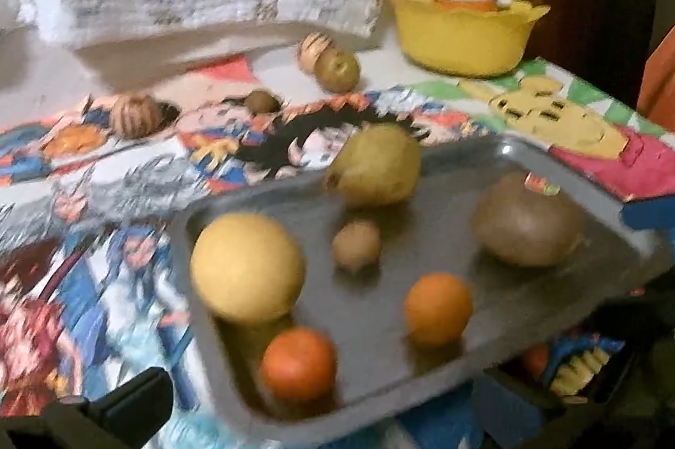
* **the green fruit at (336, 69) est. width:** 4.9 centimeters.
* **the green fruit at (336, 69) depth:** 47.6 centimeters.
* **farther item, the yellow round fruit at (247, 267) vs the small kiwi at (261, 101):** The small kiwi.
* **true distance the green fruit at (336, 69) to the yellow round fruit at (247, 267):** 33.2 centimeters.
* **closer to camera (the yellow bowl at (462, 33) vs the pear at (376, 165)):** The pear.
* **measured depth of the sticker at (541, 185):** 25.4 centimeters.
